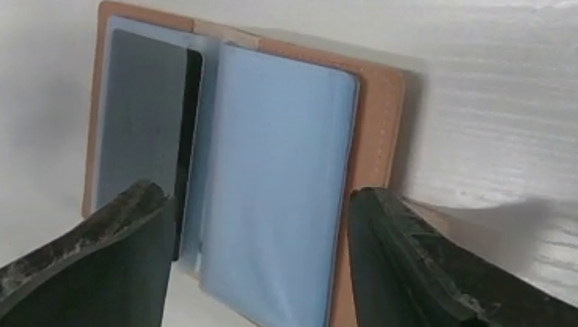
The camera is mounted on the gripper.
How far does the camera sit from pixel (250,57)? 23.4 centimeters.
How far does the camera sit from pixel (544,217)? 18.9 centimeters.
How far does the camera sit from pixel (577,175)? 18.2 centimeters.
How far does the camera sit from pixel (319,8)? 22.7 centimeters.
